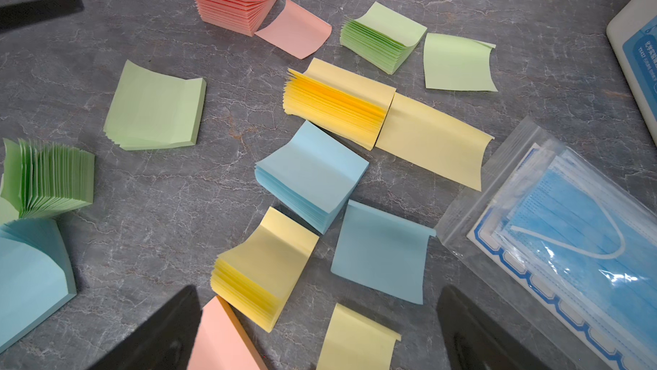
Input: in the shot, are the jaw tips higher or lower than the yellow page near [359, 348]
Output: higher
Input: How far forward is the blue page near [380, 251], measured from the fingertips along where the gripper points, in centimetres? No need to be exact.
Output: about 10 centimetres
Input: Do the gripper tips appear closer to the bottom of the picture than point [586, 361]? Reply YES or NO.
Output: NO
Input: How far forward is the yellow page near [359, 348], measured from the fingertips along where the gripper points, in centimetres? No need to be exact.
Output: about 5 centimetres
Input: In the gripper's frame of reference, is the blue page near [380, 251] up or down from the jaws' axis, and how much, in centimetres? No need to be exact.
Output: down: 7 centimetres
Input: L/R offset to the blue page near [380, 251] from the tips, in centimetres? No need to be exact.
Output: right: 5 centimetres
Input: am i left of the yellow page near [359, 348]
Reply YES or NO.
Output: YES
